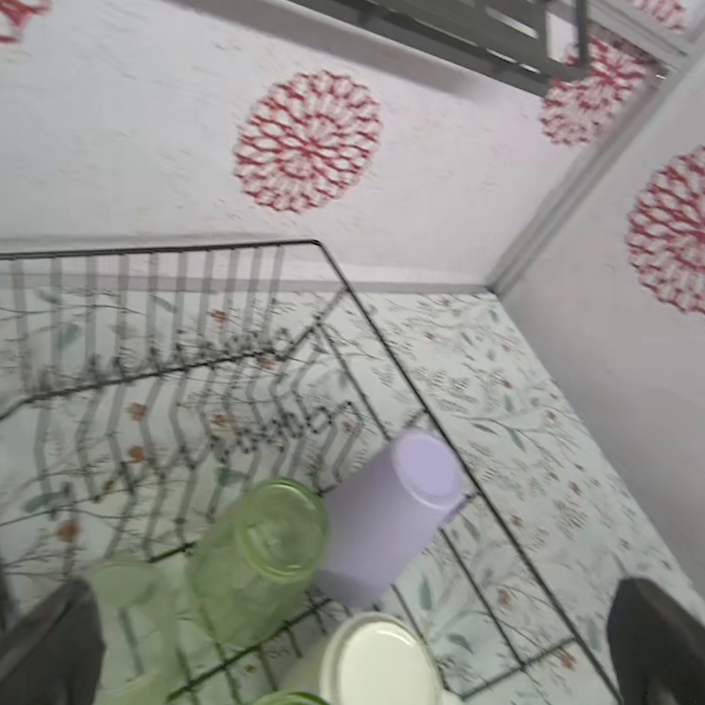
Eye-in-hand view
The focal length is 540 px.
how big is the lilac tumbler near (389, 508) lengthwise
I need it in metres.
0.145 metres.
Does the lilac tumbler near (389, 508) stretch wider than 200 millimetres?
No.
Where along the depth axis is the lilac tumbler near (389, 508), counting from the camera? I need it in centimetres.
36.7 centimetres.
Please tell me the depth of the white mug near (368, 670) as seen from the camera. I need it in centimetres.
32.4 centimetres.
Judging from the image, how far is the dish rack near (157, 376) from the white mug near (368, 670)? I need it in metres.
0.307 metres.
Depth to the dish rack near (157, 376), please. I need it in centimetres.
51.4 centimetres.
